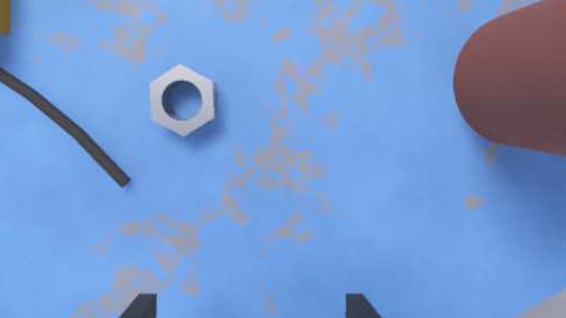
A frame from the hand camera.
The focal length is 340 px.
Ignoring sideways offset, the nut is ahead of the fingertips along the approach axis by 5 centimeters.
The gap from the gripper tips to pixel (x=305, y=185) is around 8 centimeters.
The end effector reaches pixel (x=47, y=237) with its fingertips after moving 12 centimeters left, 0 centimeters up and 7 centimeters forward.
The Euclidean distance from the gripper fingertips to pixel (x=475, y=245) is 14 centimeters.
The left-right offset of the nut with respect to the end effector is 5 centimeters left.
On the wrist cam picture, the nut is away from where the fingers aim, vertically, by 9 centimeters up.
